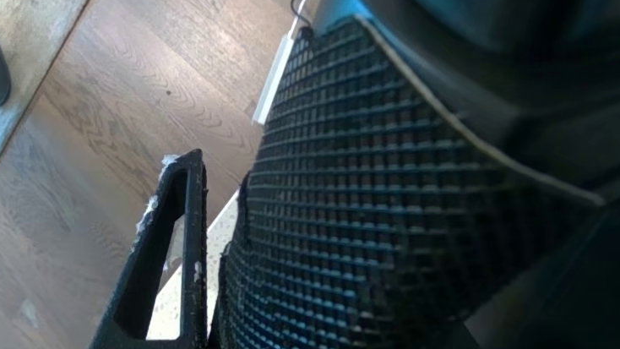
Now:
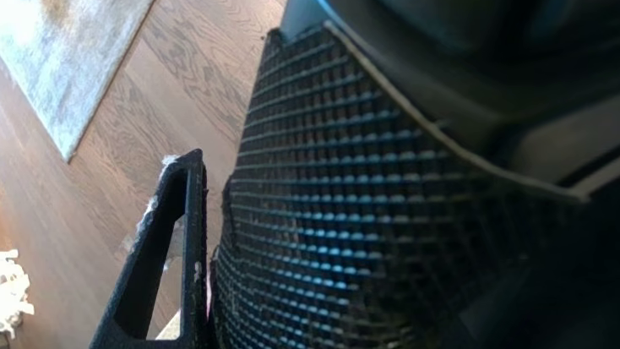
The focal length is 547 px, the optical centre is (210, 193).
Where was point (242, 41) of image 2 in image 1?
[147, 95]
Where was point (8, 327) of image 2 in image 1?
out of view
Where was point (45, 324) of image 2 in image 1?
out of view
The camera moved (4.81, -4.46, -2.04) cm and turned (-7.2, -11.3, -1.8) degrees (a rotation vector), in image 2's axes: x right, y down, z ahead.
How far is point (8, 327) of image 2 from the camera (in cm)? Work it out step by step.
Same point in image 1: out of view, so can't triangulate
Estimated depth ~ 241.9 cm
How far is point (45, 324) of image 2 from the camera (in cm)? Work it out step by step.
Same point in image 1: out of view, so can't triangulate
Estimated depth ~ 228.1 cm
